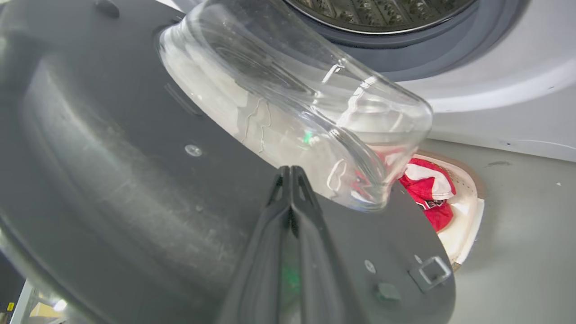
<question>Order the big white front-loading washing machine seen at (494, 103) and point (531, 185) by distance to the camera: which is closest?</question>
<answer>big white front-loading washing machine seen at (494, 103)</answer>
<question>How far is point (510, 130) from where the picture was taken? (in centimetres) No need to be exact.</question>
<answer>35</answer>
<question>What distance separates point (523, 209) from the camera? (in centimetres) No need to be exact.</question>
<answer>43</answer>
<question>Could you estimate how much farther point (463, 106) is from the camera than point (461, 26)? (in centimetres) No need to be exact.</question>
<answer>9</answer>
